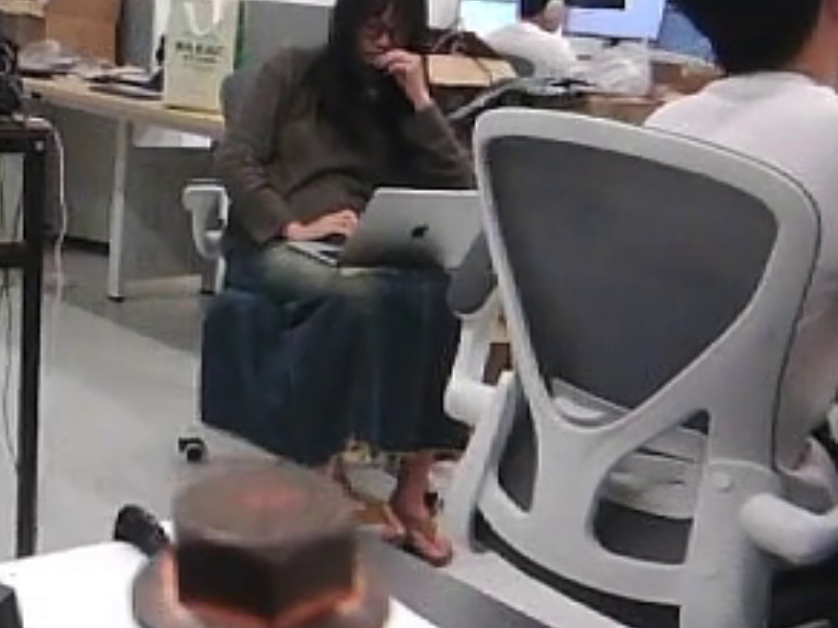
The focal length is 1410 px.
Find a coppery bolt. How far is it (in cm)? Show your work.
Location: (266, 543)
Edges: (174, 548), (355, 548)
Size in the image = 355 - 174 = 181 px
Real size: about 1.4 cm
Distance from the camera = focal length * real size / size in the image = 1410 * 1.4 / 181 = 10.9 cm
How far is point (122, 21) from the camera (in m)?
5.602
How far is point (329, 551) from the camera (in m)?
0.108
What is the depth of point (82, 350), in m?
4.570
